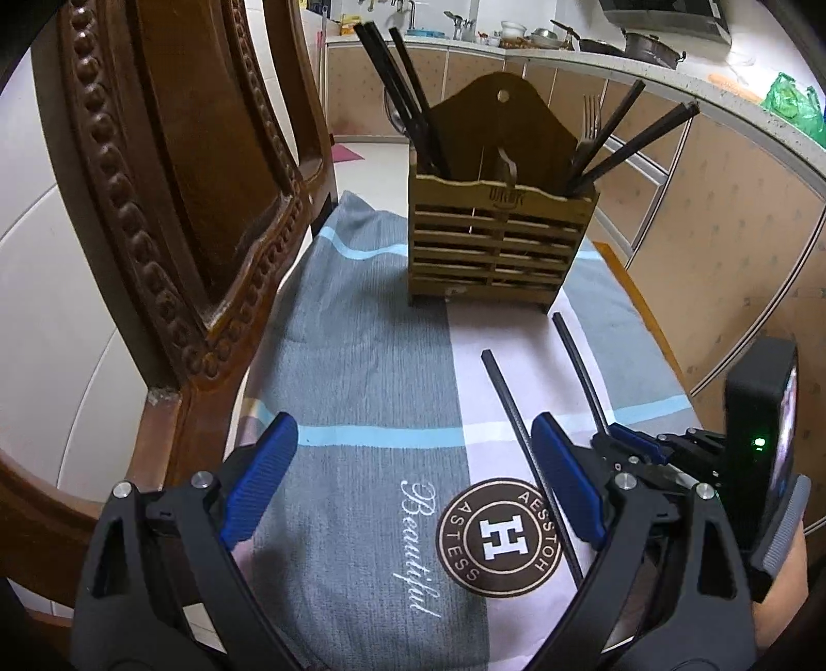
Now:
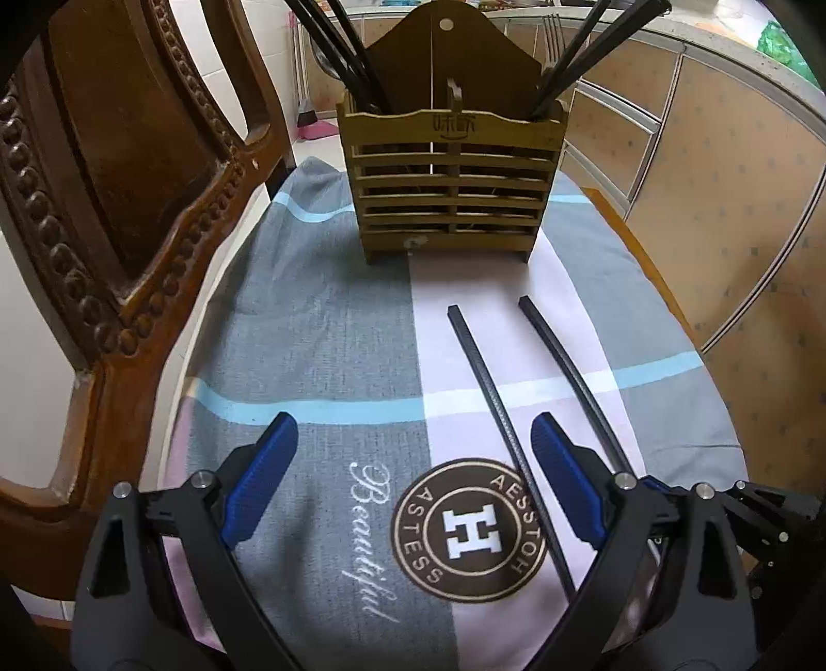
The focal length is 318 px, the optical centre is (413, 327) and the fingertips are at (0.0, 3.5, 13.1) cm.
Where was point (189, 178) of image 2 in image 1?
[261, 210]
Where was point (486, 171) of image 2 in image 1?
[525, 237]
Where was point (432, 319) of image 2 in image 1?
[468, 360]
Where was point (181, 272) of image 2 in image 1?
[254, 301]
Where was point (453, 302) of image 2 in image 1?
[486, 346]
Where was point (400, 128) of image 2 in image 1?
[461, 194]
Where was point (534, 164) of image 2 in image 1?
[565, 234]
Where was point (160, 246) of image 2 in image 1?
[237, 274]
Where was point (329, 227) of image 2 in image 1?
[371, 266]
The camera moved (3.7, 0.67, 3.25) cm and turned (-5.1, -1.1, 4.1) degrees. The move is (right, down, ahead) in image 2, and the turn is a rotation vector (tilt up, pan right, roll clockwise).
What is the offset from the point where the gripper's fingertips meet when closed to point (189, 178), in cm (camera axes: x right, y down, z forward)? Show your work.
Same point in image 1: (261, 210)
Lens distortion: too large to triangulate
Estimated depth: about 14.9 cm
Right of the camera: about -14.4 cm
Down from the camera: about -9.6 cm
Offset = (right, down, depth) - fingertips = (-14.4, -9.6, 14.9) - (0.0, 3.5, 13.1) = (-14.4, -13.1, 1.8) cm
Between the fingers? no
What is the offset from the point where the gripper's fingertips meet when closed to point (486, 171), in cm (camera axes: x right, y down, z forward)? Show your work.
Same point in image 1: (525, 237)
Lens distortion: noticeable, but triangulation still works here
With the camera's turn undone = (525, 237) rotated by (5.1, 1.1, -4.1) degrees = (528, 196)
Disparity in x = 528 - 486 = 42 px
Pixels from centre = 528 - 413 = 115 px
Depth = (focal length * move right - pixels from centre * move ahead) / disparity = (318 * 3.7 - 115 * 3.25) / 42 = (1176.6 - 373.75) / 42 = 802.85 / 42 = 19.1 cm
Right of the camera: about 4.9 cm
Down from the camera: about -10.4 cm
Offset = (right, down, depth) - fingertips = (4.9, -10.4, 19.1) - (0.0, 3.5, 13.1) = (4.9, -13.9, 6.0) cm
Between the fingers? no
